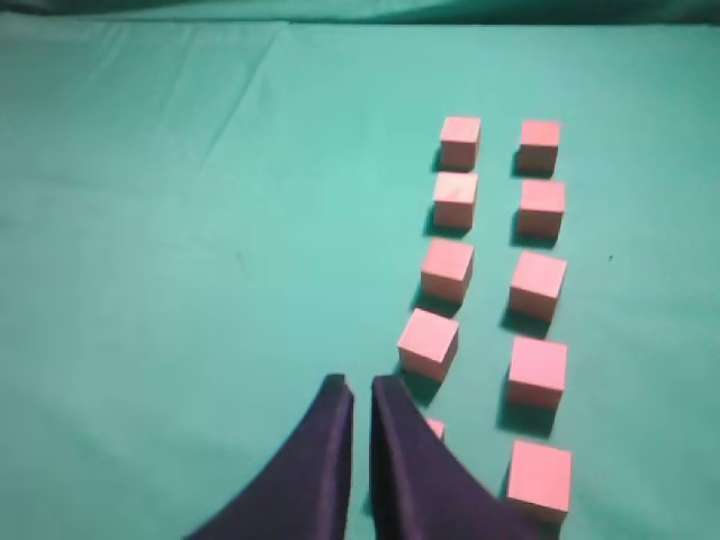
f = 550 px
Looking through the camera, the point at 297,522 is about 6.8 cm away.
From the viewpoint of this photo, the point at 500,478 is 31.4 cm away.
The scene depth at the point at 225,33 is 69.8 cm.
The camera sees the point at 506,521 at a depth of 6.9 cm.
Depth-wise, of the point at 98,51 and the point at 117,134, the nearer is the point at 117,134.
The image puts the point at 128,200 at a depth of 50.7 cm.
The actual distance between the point at 225,33 and the point at 98,51 is close to 16.5 cm.
